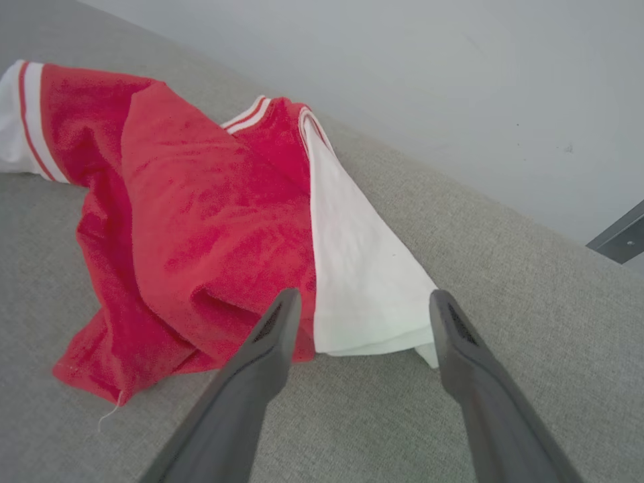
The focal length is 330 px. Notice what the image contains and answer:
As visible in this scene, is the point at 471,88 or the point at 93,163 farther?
the point at 471,88

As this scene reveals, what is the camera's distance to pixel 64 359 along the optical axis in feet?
0.675

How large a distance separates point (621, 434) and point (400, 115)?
407 mm

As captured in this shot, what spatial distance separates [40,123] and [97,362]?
0.574 feet

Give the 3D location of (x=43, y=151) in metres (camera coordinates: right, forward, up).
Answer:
(-0.203, 0.257, 0.065)

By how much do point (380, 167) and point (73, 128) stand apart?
0.236 meters

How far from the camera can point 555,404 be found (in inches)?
7.69

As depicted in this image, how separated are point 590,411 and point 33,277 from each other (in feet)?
1.236

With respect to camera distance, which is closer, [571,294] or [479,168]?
[571,294]

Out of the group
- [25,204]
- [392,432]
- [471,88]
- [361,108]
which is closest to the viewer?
[392,432]

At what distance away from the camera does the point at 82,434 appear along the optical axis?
0.192 m

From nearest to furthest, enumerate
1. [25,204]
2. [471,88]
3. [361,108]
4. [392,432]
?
[392,432]
[25,204]
[471,88]
[361,108]

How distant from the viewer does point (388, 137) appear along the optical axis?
1.603 feet

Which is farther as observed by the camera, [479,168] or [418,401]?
[479,168]

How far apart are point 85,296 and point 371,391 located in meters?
0.192

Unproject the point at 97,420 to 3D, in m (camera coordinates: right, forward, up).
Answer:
(-0.124, 0.194, -0.099)

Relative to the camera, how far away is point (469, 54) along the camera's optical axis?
0.342m

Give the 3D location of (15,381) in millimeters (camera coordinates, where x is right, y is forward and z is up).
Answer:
(-179, 206, -82)

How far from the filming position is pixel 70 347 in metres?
0.211

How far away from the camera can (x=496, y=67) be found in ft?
1.106

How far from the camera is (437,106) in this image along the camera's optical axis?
16.19 inches

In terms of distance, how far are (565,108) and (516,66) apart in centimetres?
7.2

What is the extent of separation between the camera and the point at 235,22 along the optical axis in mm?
477
